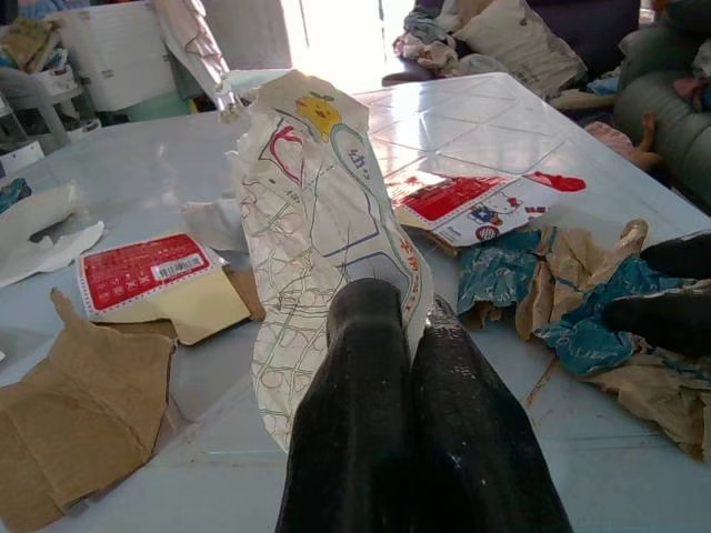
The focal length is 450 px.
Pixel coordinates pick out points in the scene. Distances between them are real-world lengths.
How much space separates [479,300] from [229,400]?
0.141 meters

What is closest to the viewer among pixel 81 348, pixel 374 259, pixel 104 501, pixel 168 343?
pixel 374 259

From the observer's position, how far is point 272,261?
0.159 metres

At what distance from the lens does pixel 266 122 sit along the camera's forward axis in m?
0.139

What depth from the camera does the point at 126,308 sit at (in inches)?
11.41

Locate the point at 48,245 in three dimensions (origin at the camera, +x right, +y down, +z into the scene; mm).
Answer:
(-286, -15, 410)

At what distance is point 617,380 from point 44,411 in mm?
268

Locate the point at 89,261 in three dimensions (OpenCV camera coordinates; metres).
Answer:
(-0.205, -0.001, 0.339)

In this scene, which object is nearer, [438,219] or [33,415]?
[33,415]

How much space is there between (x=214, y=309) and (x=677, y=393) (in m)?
0.247

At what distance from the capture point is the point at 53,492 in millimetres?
177

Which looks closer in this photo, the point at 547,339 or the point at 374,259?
the point at 374,259

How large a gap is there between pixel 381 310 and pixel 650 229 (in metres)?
0.316

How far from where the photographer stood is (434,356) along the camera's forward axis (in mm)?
69

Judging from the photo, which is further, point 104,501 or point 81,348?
point 81,348

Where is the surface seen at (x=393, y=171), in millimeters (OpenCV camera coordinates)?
(36, -96, 473)

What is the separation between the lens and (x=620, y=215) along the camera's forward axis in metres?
0.337

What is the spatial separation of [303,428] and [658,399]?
187 millimetres

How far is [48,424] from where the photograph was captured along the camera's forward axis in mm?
208

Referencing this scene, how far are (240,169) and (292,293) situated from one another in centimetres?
4.7

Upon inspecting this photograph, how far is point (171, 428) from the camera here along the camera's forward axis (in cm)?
21.6

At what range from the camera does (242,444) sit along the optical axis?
8.00 inches

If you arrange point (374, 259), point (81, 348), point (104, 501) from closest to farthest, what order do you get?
point (374, 259), point (104, 501), point (81, 348)
